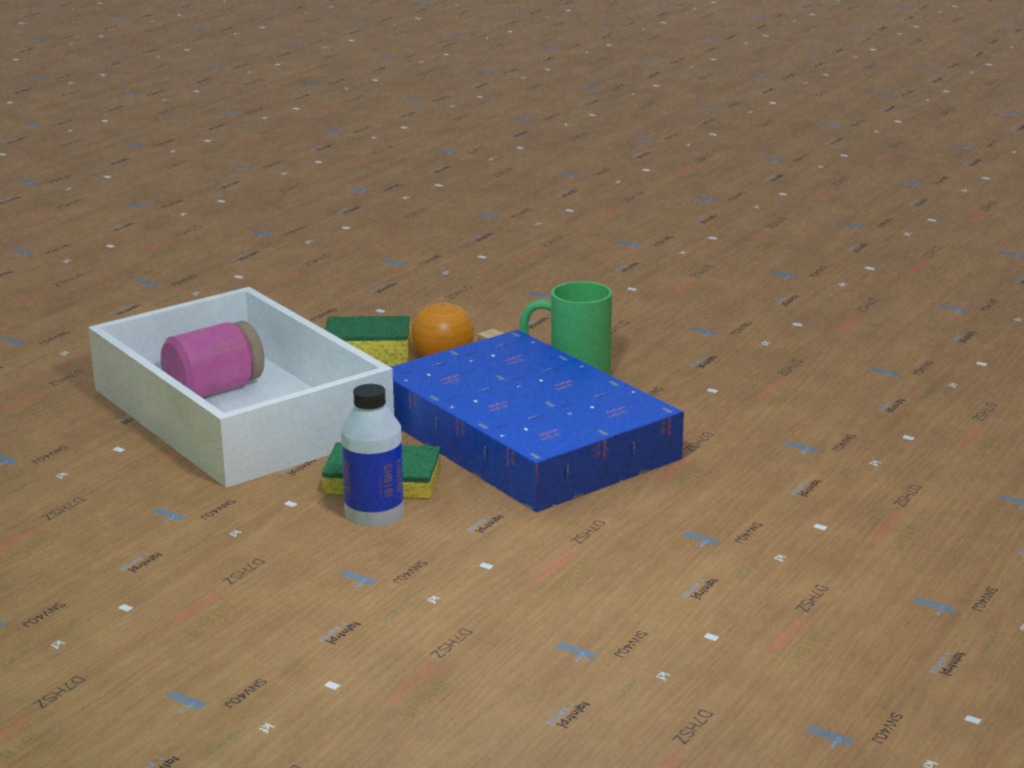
Input: Quick sanity check: the jar at pixel (214, 357) more than 0.79m out from the camera? (Y/N)
Output: Y
Input: Which has more distance from the camera: the spot at pixel (621, 373) or the bottle at pixel (372, 460)?
Output: The spot at pixel (621, 373)
Input: what depth is the sponge at pixel (375, 336) at
Output: About 2.01m
Input: How far does the mug at pixel (578, 321) lie from the point of view of this shot?
Output: About 1.93m
Input: Using depth, how far is the jar at pixel (214, 357) from the sponge at pixel (375, 336)?
Output: About 0.19m
Input: Which of the spot at pixel (271, 314) and the spot at pixel (900, 722) is at the front, depth-wise?
Output: The spot at pixel (900, 722)
Input: In three-dimensional space, how far apart are the mug at pixel (578, 321) and the spot at pixel (243, 470)?
Output: About 0.41m
Input: Is the spot at pixel (243, 470) in excess of 4.3m from the lens? (Y/N)
Output: N
